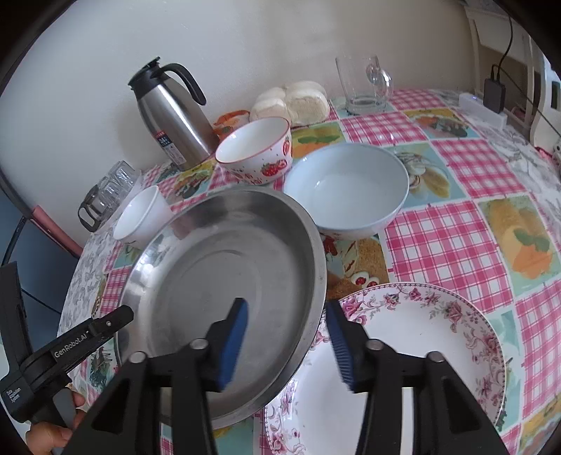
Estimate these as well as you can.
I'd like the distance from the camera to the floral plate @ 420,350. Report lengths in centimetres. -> 12.6
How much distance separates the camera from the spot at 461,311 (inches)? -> 4.4
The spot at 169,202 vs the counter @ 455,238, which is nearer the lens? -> counter @ 455,238
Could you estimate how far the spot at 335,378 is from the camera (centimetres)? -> 13.9
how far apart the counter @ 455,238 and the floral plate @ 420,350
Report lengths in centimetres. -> 11.4
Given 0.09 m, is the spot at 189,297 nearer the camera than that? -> Nope.
